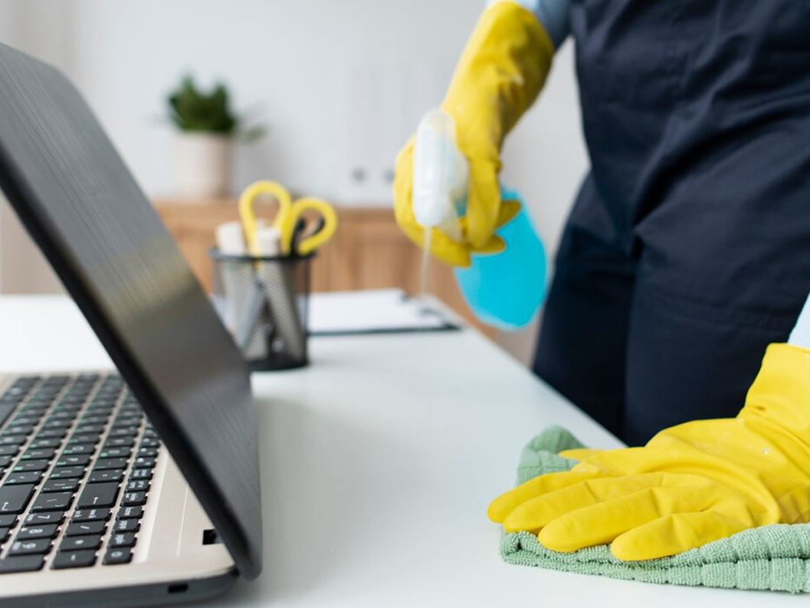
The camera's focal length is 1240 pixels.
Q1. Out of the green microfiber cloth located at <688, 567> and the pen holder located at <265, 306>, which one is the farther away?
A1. pen holder

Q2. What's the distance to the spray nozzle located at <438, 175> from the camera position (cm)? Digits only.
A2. 90.4

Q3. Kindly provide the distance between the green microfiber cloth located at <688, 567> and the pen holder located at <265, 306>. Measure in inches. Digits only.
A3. 20.2

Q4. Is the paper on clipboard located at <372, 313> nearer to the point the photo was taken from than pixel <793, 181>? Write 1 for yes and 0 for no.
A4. 0

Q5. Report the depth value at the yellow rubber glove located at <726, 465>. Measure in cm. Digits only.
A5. 70.4

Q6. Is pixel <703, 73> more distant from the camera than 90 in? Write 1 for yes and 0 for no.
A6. 0

